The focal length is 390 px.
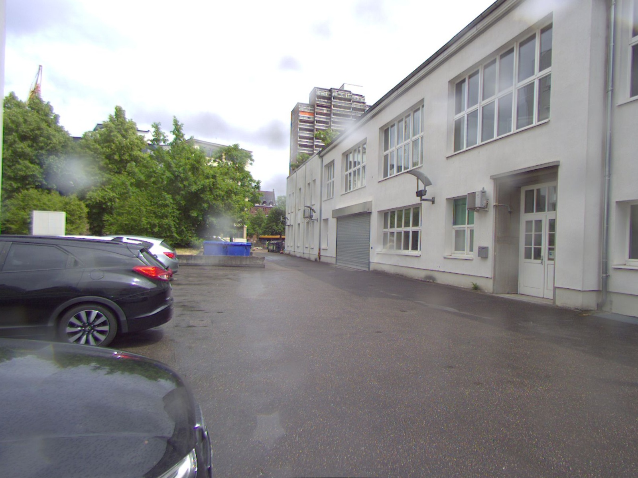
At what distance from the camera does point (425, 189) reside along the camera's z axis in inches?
625

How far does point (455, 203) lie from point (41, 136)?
36879 millimetres

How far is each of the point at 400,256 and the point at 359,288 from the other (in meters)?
6.23

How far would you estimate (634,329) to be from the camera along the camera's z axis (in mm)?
8203

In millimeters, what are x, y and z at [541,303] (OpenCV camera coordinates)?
(5502, 1543, 9461)

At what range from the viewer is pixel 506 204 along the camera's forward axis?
11896 mm

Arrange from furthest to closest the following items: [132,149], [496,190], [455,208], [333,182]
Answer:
[132,149]
[333,182]
[455,208]
[496,190]

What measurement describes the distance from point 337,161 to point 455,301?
63.2 ft

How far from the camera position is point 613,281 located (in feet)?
28.6

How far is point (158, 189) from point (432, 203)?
19.1 m

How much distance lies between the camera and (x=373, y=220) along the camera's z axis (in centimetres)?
2124

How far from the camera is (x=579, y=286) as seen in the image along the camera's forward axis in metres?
9.03

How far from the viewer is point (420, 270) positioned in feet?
53.1

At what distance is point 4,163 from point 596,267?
41.7m

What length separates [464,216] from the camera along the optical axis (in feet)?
45.2

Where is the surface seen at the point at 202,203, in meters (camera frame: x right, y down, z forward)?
(-7.88, -2.32, 27.07)

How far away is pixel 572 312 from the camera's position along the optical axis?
9.01m

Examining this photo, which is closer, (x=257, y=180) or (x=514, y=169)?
(x=514, y=169)

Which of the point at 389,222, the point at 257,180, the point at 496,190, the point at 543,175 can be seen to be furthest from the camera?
the point at 257,180

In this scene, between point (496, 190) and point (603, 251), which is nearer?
point (603, 251)

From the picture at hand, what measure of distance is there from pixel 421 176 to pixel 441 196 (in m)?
1.23

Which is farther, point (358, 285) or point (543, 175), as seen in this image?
point (358, 285)

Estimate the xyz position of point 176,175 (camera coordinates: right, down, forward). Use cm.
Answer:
(-950, -403, 2664)
